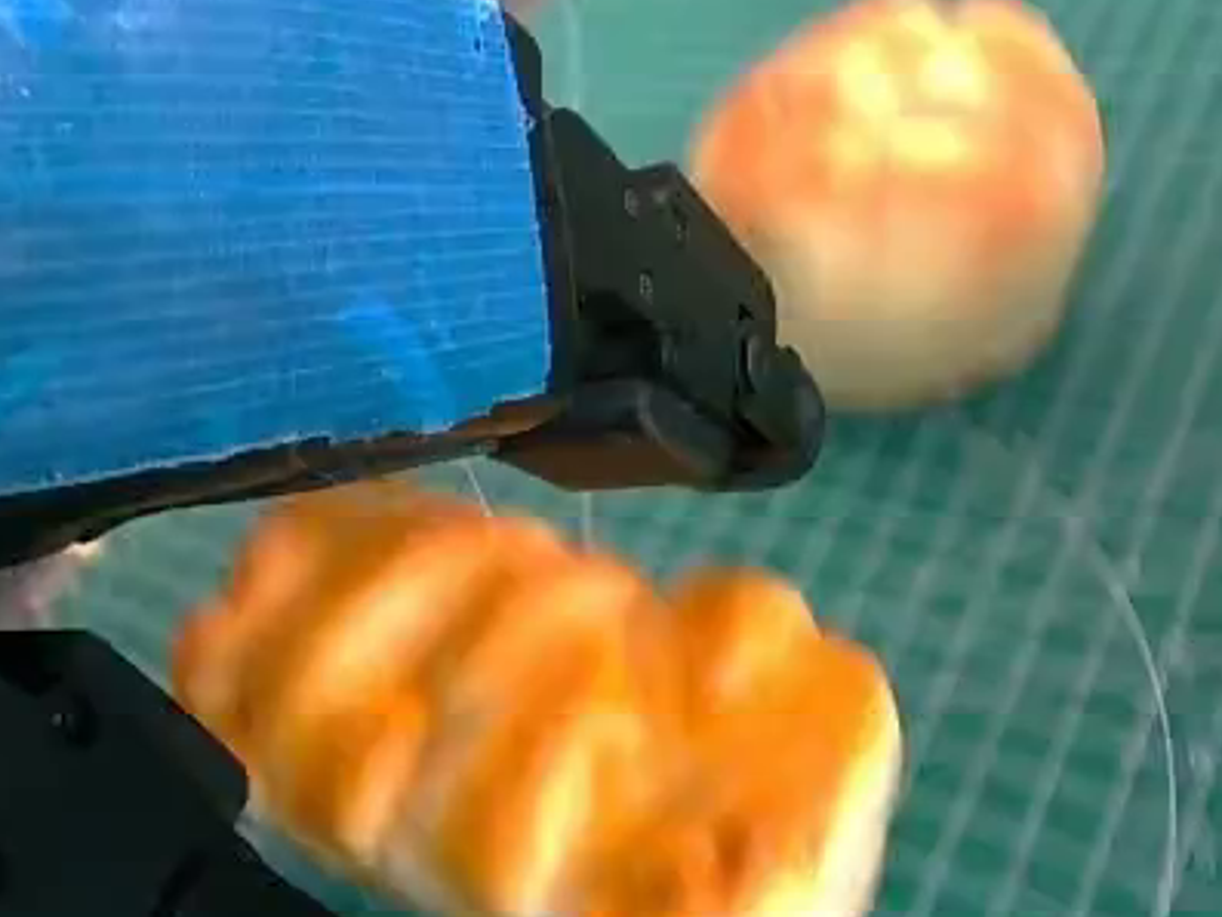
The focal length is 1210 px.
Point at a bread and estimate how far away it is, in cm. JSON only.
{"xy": [620, 776], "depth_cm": 15.0}
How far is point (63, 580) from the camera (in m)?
0.258
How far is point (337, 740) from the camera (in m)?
0.162
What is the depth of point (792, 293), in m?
0.206
